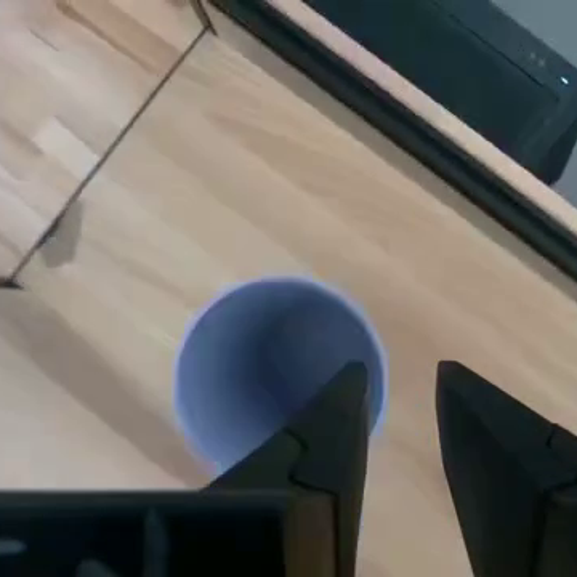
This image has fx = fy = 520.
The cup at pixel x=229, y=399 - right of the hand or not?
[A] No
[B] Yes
A
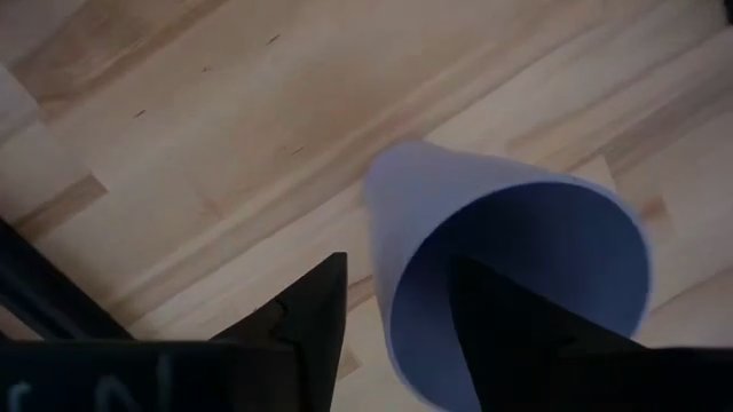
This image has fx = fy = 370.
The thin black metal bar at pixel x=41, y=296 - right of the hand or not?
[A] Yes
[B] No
B
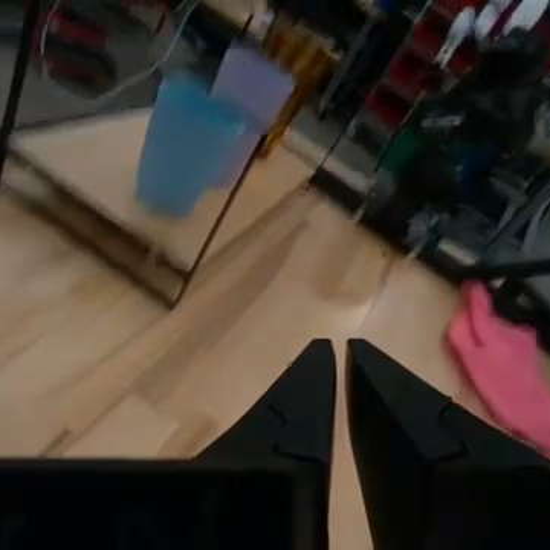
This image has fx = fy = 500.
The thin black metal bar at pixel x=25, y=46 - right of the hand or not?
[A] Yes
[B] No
B
